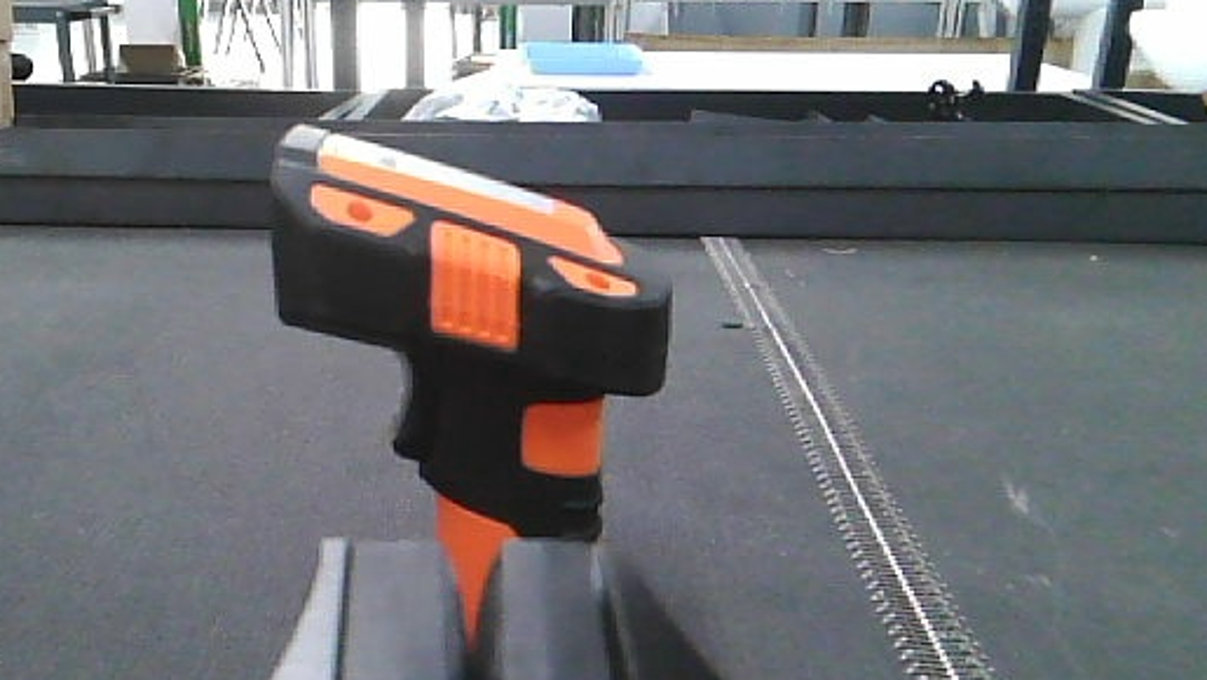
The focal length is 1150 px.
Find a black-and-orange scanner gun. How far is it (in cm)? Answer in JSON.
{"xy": [521, 315], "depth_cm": 26.3}
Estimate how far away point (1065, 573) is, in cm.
44.2
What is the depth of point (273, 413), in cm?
58.3
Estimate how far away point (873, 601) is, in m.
0.424
